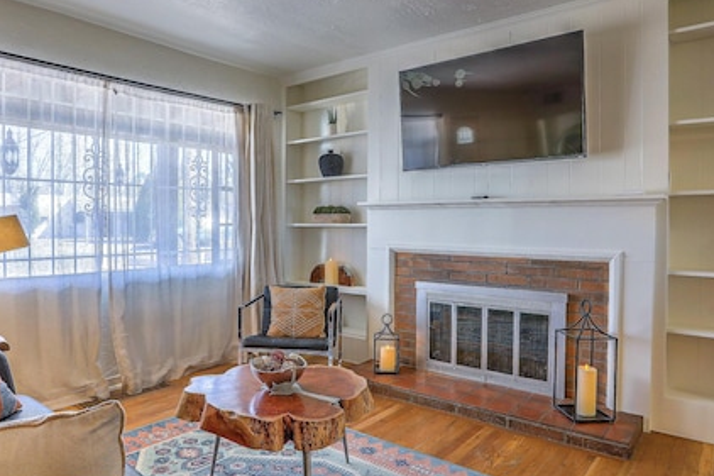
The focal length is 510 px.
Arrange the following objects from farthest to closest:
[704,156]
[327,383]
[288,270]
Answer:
[288,270] → [704,156] → [327,383]

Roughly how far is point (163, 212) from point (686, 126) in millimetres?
3380

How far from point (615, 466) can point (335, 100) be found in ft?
10.5

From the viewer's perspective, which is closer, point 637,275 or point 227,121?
point 637,275

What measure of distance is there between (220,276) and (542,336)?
8.02 feet

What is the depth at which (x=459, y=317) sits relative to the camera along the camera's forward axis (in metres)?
3.66

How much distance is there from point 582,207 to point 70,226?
10.5 feet

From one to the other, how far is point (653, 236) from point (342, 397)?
6.70 feet

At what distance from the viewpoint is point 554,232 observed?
10.7 ft

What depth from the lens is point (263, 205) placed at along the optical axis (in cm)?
430

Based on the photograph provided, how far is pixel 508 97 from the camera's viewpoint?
3.30 m

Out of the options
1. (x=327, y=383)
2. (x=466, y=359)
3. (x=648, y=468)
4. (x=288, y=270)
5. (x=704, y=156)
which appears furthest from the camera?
(x=288, y=270)

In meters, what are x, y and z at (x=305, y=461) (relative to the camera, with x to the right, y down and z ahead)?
(-0.20, 0.84, 1.91)

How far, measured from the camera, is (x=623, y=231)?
303 cm

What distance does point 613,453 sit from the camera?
269 cm

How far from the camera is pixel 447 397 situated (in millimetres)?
3278

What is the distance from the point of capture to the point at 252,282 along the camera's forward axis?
4.22m

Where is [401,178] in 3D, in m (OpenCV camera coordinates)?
(0.33, -0.46, 3.96)

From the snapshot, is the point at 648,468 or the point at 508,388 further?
the point at 508,388

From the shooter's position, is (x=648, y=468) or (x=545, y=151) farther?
(x=545, y=151)

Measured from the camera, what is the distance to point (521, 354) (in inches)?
134

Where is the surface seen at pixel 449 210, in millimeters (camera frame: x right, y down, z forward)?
(641, -195, 3666)

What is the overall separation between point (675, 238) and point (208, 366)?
3.36 m
